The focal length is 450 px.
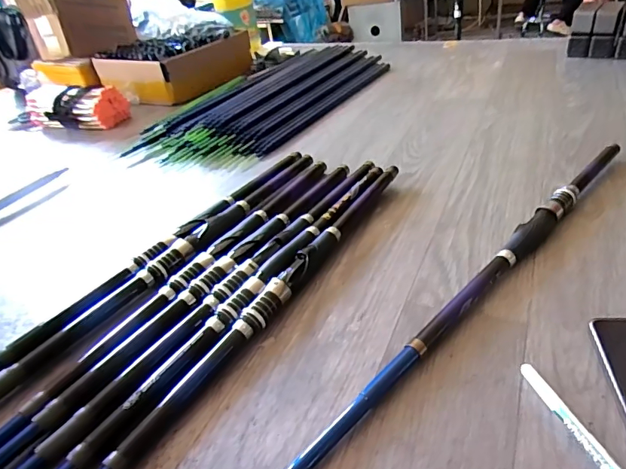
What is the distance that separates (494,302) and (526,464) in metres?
0.170

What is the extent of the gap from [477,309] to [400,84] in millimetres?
801

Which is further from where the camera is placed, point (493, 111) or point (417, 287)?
point (493, 111)

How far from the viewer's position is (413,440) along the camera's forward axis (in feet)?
1.131

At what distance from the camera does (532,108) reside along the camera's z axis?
861 mm

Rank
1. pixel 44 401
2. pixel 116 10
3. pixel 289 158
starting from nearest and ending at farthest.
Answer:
1. pixel 44 401
2. pixel 289 158
3. pixel 116 10

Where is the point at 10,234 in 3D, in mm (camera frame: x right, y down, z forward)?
(-466, 2, 748)

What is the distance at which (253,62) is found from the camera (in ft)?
4.503

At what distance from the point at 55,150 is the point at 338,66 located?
0.692 m

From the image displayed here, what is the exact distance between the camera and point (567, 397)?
1.161 ft

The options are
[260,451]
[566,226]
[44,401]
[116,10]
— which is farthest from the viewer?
[116,10]

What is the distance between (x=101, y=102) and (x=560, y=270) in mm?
1046

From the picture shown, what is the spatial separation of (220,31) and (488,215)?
1005 mm

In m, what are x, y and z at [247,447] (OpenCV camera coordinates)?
(-0.053, 0.176, 0.368)

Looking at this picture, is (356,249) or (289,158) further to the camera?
(289,158)

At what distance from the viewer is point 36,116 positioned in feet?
3.761

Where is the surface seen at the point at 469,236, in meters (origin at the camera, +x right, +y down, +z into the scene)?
(0.200, 0.002, 0.556)

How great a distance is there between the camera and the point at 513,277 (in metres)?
0.478

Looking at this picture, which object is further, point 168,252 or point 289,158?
point 289,158

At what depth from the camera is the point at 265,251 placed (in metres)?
0.555

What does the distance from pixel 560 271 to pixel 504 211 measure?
0.140 meters

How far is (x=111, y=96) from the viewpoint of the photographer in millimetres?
1134

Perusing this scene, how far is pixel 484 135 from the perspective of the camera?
797 mm
